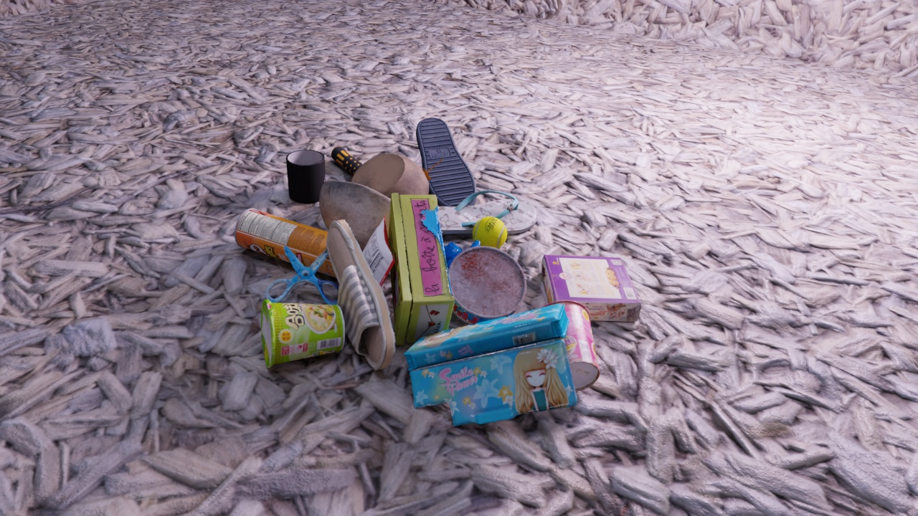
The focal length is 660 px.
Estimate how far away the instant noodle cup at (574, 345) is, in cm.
96.8
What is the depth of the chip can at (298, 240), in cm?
116.9
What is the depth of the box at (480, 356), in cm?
90.5
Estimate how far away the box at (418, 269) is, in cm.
104.4
